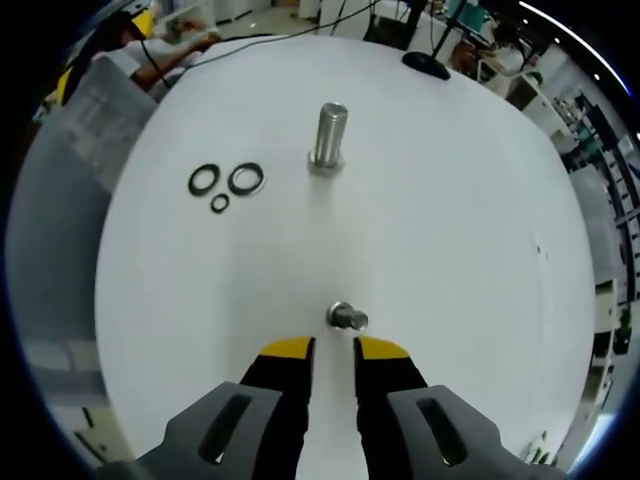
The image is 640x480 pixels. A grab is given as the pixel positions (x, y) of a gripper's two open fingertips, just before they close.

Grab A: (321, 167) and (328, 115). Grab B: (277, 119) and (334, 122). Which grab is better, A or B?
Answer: A

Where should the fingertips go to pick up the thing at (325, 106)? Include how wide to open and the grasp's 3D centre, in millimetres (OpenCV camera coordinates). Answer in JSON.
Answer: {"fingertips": [[309, 128], [351, 150]], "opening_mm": 39, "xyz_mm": [2, -81, 149]}

